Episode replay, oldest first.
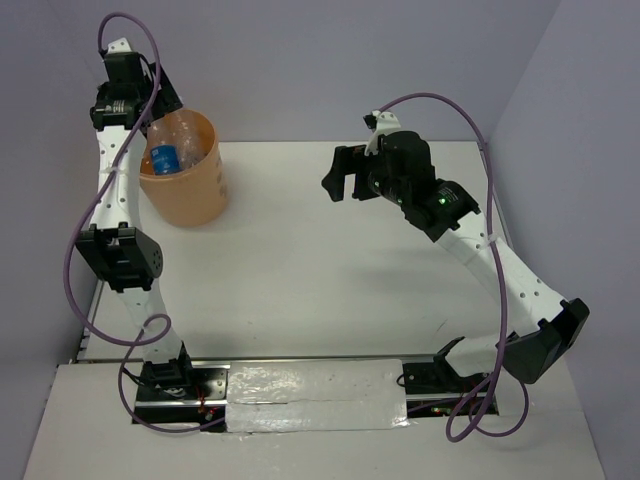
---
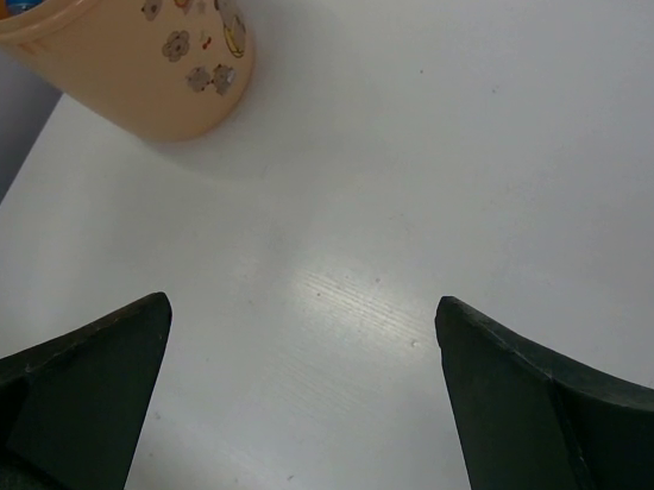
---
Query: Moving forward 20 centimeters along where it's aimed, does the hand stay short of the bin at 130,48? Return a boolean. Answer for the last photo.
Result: true
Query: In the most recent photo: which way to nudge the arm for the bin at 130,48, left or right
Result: Compared with the jaws, the bin at 130,48 is off to the left.
